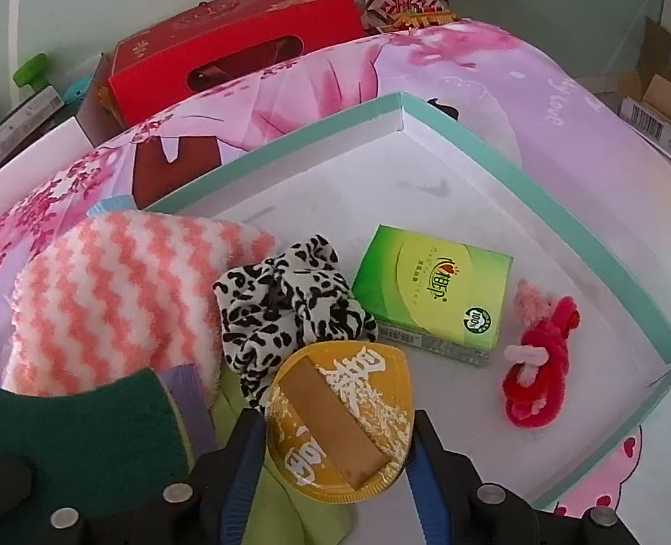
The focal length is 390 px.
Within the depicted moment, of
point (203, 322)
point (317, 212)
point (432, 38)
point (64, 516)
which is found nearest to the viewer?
point (64, 516)

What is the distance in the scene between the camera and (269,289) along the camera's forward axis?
14.9 cm

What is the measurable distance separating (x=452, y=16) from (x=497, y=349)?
0.556 m

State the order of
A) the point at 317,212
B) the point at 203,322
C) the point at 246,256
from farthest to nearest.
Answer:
1. the point at 317,212
2. the point at 246,256
3. the point at 203,322

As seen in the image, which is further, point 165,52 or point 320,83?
point 165,52

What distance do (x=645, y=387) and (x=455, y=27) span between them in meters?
0.422

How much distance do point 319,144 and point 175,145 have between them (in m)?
0.151

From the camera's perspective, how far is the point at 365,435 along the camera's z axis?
0.102 metres

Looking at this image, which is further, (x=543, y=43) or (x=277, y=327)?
(x=543, y=43)

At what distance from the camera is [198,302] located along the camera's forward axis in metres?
0.163

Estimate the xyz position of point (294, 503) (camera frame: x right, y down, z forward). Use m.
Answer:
(-0.015, 0.088, 0.131)

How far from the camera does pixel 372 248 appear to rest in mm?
176

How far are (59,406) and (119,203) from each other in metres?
0.135

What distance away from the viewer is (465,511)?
6.9cm

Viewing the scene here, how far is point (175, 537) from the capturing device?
59 millimetres

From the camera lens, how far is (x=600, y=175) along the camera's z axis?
0.719 feet

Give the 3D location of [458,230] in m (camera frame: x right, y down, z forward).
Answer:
(0.067, -0.024, 0.206)

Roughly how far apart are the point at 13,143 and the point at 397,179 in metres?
0.482

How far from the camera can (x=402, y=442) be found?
9.9 cm

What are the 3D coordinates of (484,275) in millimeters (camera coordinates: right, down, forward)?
(63, 0, 158)

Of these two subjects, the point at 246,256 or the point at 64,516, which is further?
the point at 246,256

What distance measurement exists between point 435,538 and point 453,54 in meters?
0.393

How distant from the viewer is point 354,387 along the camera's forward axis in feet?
0.366
